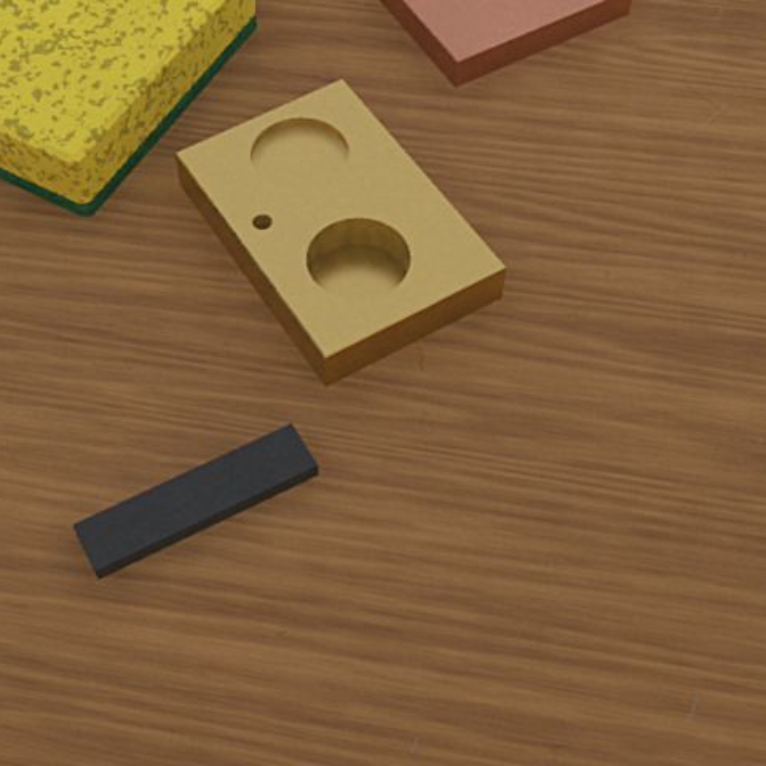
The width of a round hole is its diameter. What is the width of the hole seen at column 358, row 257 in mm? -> 34
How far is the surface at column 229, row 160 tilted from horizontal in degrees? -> 0
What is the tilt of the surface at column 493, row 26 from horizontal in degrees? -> 0
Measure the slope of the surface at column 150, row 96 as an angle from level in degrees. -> 89
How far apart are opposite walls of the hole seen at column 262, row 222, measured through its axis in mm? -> 7
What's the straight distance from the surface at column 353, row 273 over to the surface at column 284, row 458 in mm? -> 76
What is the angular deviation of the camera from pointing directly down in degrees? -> 34
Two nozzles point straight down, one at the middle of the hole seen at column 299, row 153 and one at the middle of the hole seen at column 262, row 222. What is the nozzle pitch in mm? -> 33
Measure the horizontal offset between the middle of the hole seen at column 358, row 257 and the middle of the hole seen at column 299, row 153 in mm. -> 50
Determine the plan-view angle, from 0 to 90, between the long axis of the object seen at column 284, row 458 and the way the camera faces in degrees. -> 59
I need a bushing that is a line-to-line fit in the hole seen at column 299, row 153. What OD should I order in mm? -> 34
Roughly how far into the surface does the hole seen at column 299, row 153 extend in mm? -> 4
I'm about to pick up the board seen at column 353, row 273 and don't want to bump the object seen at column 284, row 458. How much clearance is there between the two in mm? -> 20
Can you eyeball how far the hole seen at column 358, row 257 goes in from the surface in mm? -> 14
